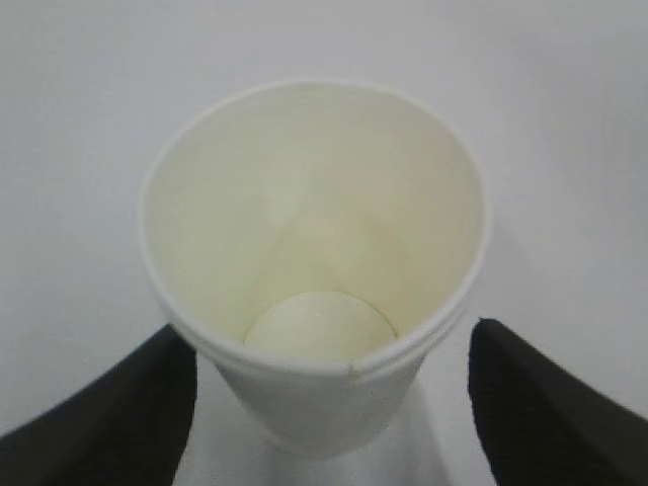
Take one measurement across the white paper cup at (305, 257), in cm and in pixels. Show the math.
Physical size ≈ 6.8 cm
Endpoints: (198, 350), (452, 132)
Size in the image = √((452 - 198)² + (350 - 132)²) = 335 px
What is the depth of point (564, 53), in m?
0.286
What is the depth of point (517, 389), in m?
0.093
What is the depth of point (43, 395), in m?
0.161
